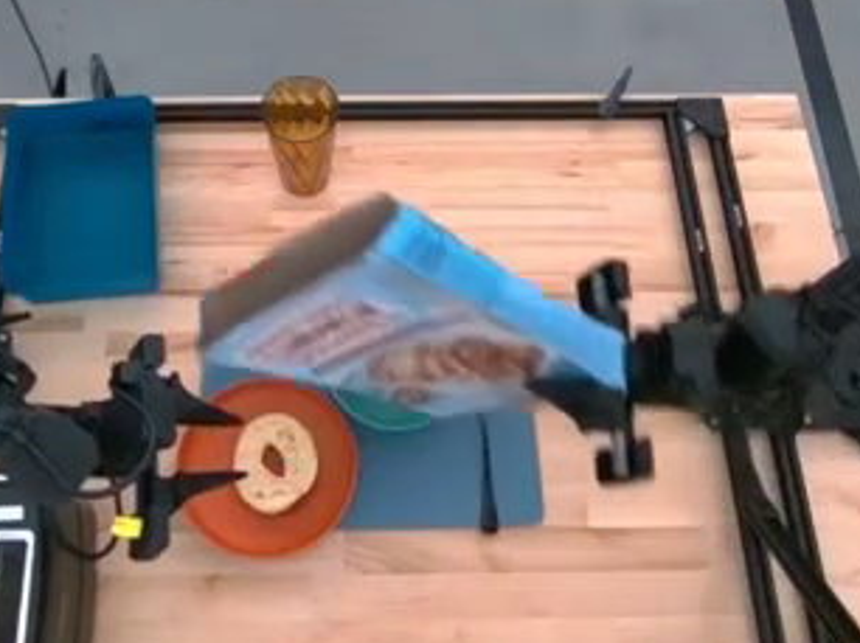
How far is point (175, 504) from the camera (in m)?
0.707
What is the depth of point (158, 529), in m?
0.684
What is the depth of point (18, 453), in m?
0.609
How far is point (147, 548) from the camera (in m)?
0.678
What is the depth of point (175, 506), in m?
0.706
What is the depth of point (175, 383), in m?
0.755
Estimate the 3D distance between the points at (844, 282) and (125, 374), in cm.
59.8
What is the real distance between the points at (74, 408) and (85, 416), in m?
0.014
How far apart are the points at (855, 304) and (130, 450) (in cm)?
60.4
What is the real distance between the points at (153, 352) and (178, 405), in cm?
5.0
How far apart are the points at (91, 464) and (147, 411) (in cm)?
7.6
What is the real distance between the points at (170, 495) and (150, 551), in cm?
4.8
